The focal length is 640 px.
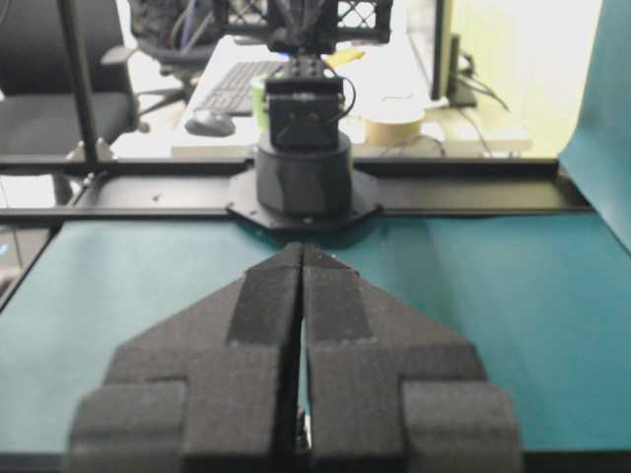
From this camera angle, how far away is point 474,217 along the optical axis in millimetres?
717

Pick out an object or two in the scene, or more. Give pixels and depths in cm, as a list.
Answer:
- keyboard [234,88]: 118.9 cm

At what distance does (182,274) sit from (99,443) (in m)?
0.555

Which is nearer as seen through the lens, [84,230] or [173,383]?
[173,383]

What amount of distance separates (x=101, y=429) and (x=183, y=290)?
1.745 ft

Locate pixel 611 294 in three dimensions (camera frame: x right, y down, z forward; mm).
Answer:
(277, 43, 591)

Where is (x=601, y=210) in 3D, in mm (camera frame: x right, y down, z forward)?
(314, -40, 694)

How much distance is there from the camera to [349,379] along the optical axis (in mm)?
86

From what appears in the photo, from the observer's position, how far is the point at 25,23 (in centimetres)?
190.4

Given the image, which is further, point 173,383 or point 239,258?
point 239,258

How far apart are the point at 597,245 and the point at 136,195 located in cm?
52.7

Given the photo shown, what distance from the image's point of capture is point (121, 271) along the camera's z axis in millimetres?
629

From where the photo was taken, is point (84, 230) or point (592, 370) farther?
point (84, 230)

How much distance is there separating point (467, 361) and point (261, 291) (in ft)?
0.141

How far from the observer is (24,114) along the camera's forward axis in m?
1.863

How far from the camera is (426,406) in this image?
0.079 meters

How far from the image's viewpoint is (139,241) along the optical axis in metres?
0.677

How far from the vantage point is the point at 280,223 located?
26.16 inches
